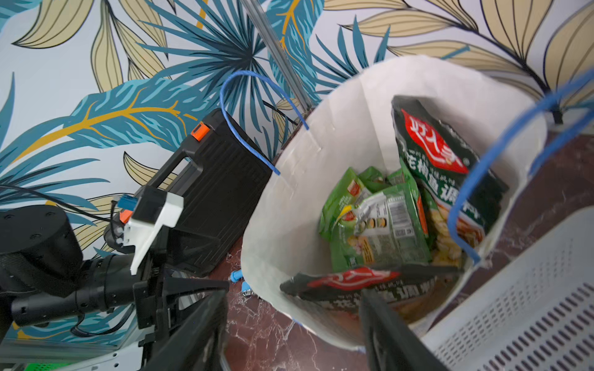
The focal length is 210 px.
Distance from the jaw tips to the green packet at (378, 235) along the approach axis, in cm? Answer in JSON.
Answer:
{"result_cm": 21}
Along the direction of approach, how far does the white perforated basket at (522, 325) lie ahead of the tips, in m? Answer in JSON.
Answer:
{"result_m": 0.11}
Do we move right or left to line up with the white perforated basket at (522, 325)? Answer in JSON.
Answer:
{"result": "right"}
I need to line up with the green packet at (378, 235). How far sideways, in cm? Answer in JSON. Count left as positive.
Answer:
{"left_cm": -14}
